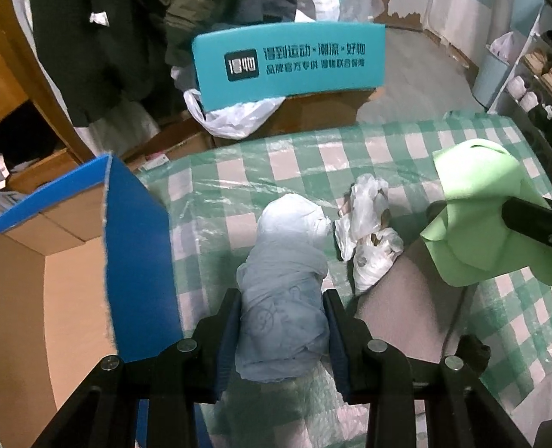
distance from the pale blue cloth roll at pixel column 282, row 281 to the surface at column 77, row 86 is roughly 511 mm
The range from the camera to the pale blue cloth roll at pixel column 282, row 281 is 107 mm.
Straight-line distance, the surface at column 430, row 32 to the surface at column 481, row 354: 1916 mm.
